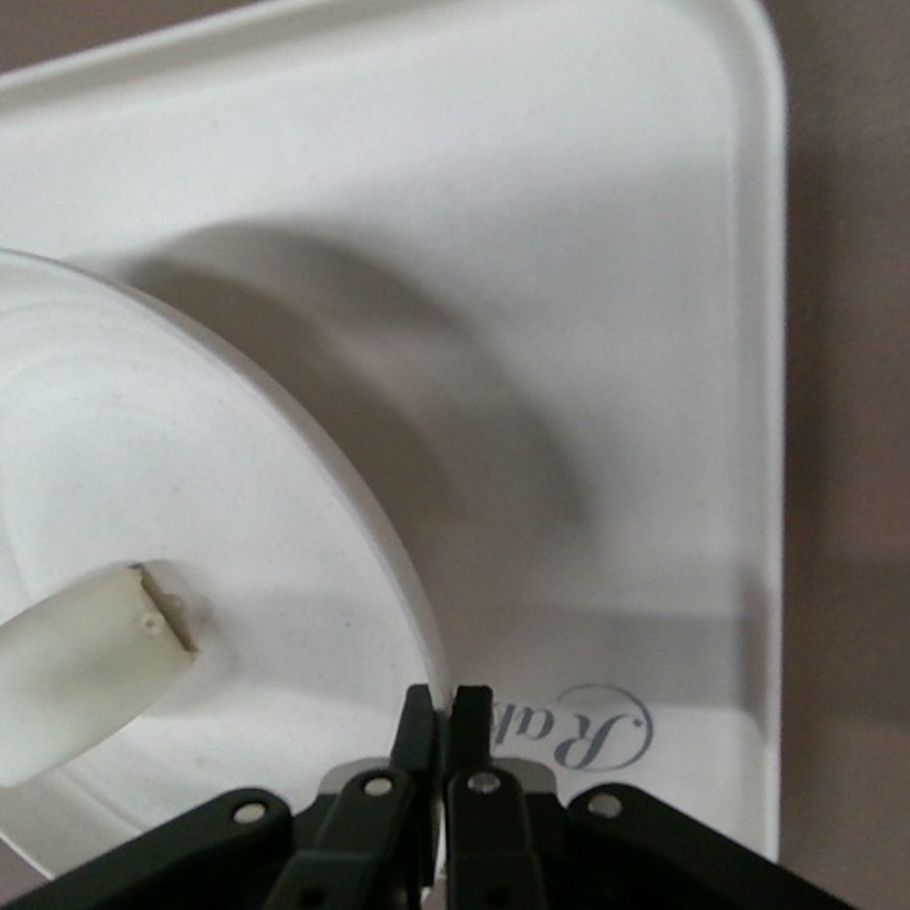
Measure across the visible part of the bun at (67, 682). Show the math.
Physical size ≈ 3.8 cm
Edges: (22, 613), (105, 738)
Size in pixels = √((105 - 22)² + (738 - 613)²) = 150 px
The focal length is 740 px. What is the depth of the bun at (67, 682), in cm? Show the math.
Depth = focal length · physical size / size in pixels = 740 · 3.8 / 150 = 18.7 cm
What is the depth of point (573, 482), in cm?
16.6
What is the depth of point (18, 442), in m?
0.201
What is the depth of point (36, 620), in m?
0.184
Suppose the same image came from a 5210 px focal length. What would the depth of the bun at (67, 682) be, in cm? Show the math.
Depth = focal length · physical size / size in pixels = 5210 · 3.8 / 150 = 132.0 cm
